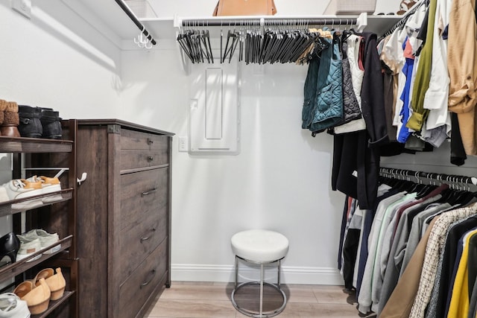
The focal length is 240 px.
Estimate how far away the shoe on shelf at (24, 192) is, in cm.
84.0
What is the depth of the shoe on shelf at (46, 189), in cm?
93.4
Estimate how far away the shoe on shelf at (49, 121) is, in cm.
95.3
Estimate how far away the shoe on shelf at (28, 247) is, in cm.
89.4
